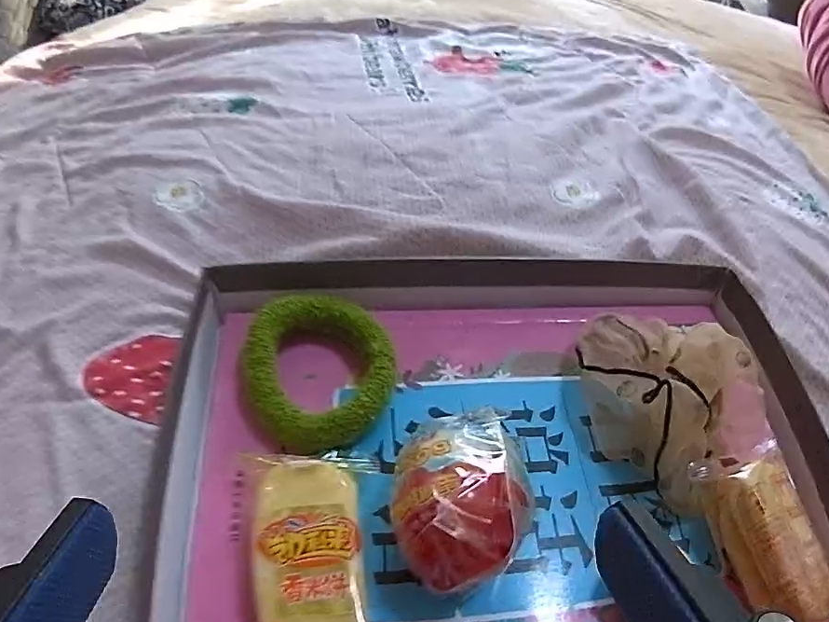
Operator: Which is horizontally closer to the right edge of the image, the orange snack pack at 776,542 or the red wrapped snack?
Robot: the orange snack pack
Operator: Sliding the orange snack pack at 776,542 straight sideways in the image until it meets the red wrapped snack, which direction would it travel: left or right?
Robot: left
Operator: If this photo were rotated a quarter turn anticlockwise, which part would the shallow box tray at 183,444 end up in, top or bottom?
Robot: bottom
